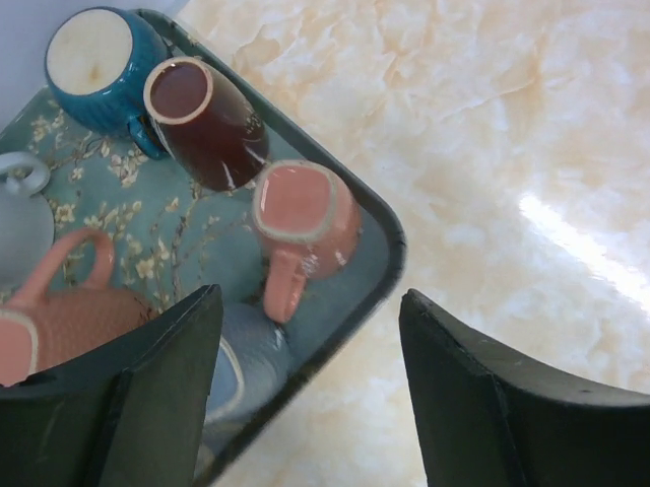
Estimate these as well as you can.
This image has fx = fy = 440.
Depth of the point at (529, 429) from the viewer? Roughly 6.3 cm from the viewpoint.
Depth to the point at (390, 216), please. About 29.2 cm from the camera.
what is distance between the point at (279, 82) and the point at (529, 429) Close to 31.5 cm.
